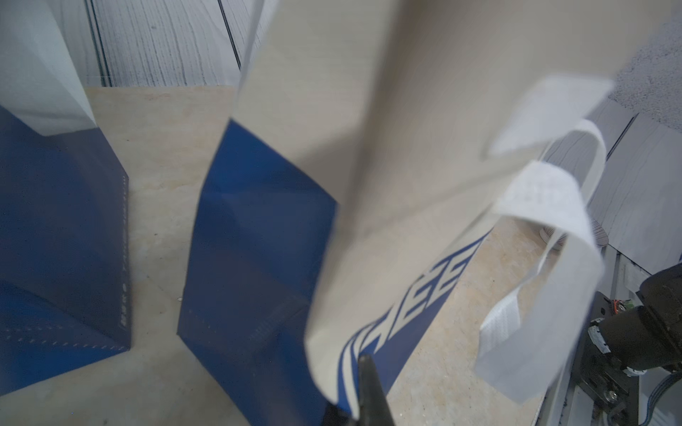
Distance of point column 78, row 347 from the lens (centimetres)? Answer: 14.4 cm
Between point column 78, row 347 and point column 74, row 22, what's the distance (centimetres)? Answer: 42.1 cm
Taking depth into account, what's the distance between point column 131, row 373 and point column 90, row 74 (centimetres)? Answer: 42.2 cm
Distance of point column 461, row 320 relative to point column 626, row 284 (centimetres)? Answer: 42.2 cm
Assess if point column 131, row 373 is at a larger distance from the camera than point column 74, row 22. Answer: no
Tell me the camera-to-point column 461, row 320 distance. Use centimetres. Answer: 30.1 cm
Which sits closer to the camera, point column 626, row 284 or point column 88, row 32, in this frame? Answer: point column 88, row 32
